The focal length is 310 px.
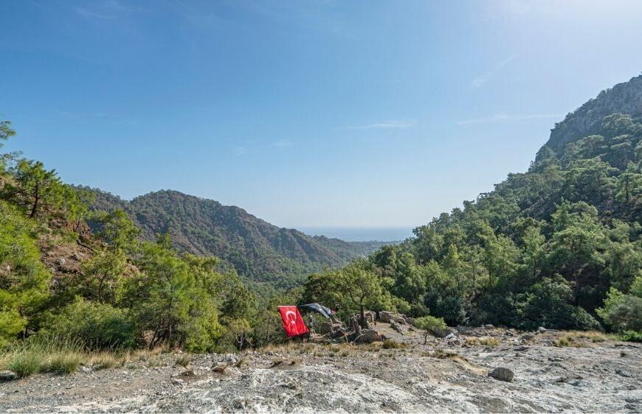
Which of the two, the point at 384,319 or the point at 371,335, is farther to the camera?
the point at 384,319

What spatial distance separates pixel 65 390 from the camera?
6188mm

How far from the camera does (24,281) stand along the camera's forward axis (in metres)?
12.6

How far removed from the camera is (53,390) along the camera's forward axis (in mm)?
6180

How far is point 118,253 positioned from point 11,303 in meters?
12.5

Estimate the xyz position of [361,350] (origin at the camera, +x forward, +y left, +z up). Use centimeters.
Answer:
(1303, -174, -610)

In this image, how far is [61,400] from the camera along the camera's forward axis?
18.4 ft

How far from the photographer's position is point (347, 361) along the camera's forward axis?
10.2 metres

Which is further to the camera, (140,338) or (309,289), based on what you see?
(309,289)

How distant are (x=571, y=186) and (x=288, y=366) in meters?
83.1

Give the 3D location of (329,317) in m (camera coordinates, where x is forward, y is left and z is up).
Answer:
(24.64, -0.68, -8.93)

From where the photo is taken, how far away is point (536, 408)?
22.9 feet

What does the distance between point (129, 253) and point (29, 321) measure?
17.3 metres

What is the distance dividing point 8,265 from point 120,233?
1492 cm

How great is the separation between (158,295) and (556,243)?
4434cm

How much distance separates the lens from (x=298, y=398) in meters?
6.37

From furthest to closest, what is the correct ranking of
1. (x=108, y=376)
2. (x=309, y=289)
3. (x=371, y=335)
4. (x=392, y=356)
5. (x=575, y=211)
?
(x=575, y=211), (x=309, y=289), (x=371, y=335), (x=392, y=356), (x=108, y=376)

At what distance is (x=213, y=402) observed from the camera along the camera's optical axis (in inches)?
235

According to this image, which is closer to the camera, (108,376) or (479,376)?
(108,376)

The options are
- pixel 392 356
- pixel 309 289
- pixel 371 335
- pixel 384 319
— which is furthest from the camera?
pixel 309 289

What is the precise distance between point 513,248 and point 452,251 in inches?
299

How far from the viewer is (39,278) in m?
13.2

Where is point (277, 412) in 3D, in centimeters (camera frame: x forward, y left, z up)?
(578, 81, -388)
